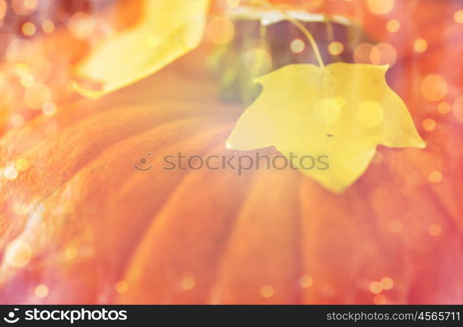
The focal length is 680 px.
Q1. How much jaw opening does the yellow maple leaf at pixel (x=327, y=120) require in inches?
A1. 2.8 inches

